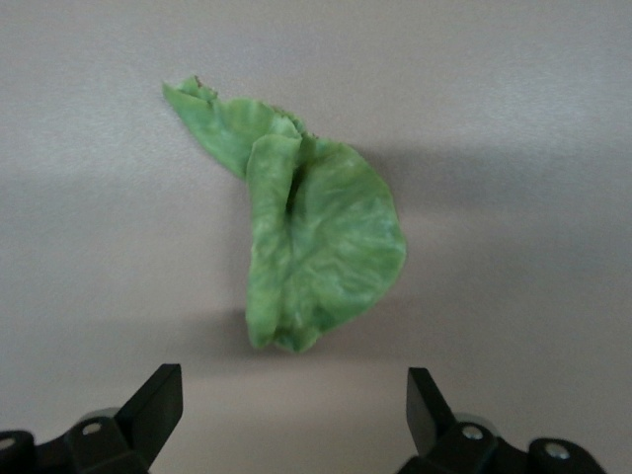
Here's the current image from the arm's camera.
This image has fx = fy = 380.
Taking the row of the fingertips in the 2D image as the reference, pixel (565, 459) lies below it.
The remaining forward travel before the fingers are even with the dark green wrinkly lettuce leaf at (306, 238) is 0.036 meters.
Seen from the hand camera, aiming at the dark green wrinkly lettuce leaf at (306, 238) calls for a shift up.
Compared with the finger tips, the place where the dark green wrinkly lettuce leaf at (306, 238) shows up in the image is higher.
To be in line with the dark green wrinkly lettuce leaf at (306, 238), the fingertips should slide 0.004 meters to the right.
